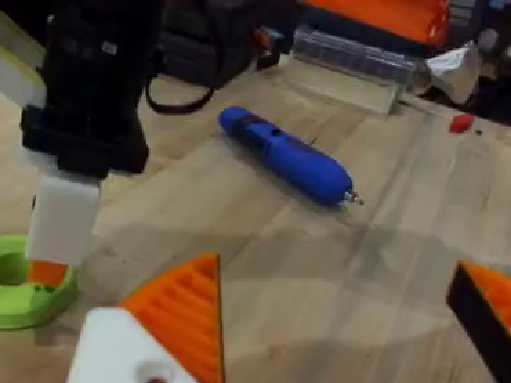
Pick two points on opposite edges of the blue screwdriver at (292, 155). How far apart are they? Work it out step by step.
True span ~ 4.3 cm
Edge pixels: (280, 174), (302, 142)
Span in pixels = sqrt((302 - 280)**2 + (174 - 142)**2) = 39 px
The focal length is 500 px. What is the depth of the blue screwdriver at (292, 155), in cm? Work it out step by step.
Distance from the camera = focal length * true span / span in pixels = 500 * 4.3 / 39 = 55.1 cm
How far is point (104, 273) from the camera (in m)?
0.414
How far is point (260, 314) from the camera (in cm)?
40.3
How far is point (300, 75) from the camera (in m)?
0.840
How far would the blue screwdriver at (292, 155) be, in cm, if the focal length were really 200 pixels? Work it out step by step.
Distance from the camera = focal length * true span / span in pixels = 200 * 4.3 / 39 = 22.1 cm
